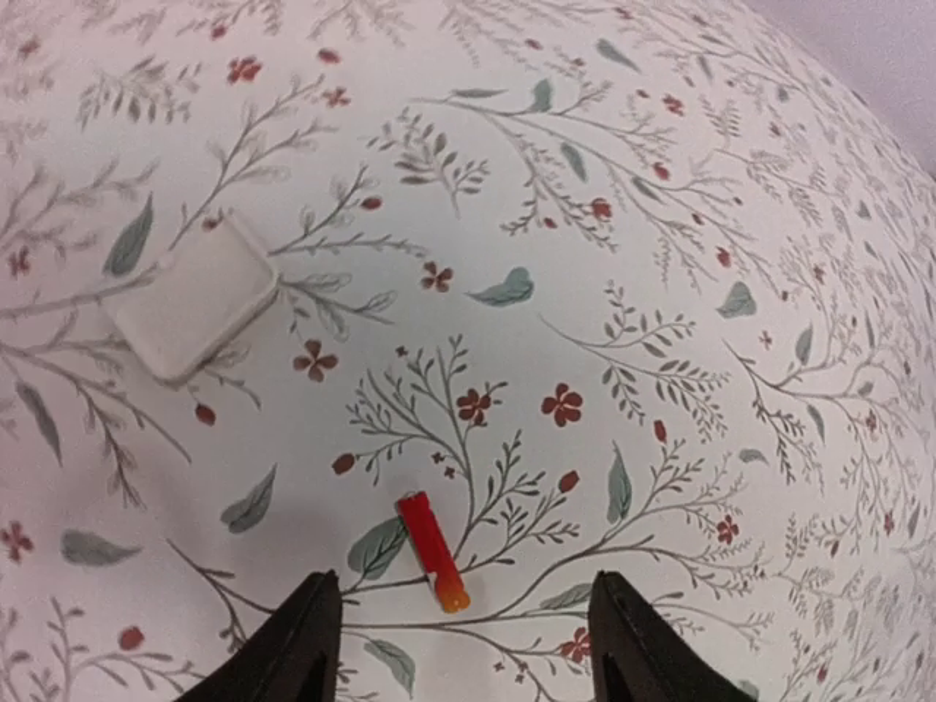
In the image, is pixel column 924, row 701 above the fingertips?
no
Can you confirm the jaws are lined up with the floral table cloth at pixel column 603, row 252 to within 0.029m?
no
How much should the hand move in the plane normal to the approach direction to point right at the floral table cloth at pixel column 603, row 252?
0.061m to the right, 0.034m up
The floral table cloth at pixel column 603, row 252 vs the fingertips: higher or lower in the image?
higher
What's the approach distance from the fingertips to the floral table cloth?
0.147m
